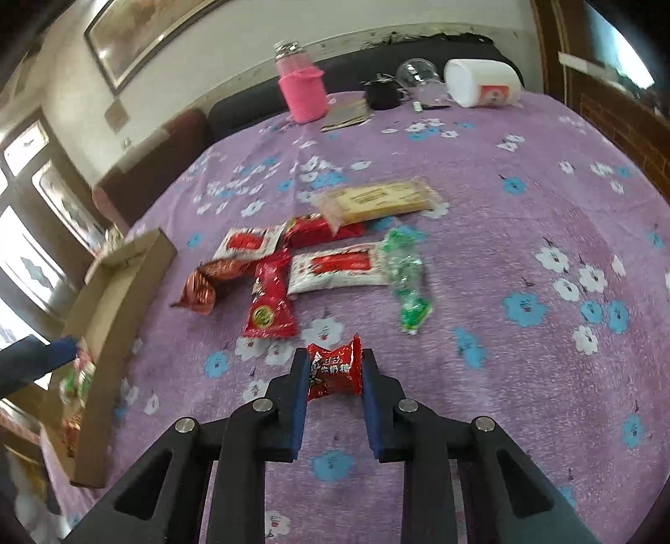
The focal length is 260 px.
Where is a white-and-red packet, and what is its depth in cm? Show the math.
Location: (337, 270)
Opposite edges: (290, 272), (383, 263)
Size in the image = √((383 - 290)² + (272 - 263)²) = 93 px
Actual size ≈ 6.1 cm
Distance from the camera = focal length · actual size / size in the image = 260 · 6.1 / 93 = 17.1 cm
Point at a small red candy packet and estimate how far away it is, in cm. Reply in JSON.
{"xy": [335, 370], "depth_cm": 11.1}
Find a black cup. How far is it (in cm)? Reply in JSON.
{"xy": [383, 94], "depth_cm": 34.1}
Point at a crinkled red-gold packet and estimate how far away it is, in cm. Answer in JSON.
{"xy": [203, 285], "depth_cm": 16.8}
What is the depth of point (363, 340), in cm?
13.8
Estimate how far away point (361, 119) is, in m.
0.34
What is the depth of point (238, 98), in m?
1.15
